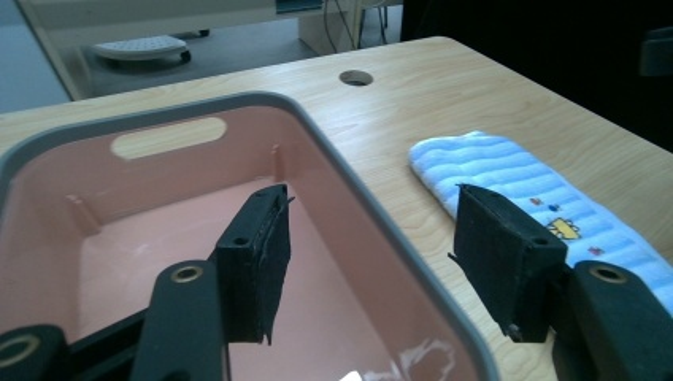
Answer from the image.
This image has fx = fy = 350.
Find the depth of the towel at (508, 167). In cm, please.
about 34.0 cm
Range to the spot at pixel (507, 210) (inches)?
about 3.3 in
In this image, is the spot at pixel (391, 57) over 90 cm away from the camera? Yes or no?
no
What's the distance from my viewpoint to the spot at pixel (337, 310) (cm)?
about 24.1 cm
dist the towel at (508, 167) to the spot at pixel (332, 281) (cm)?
about 21.3 cm
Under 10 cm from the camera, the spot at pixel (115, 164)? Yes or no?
no
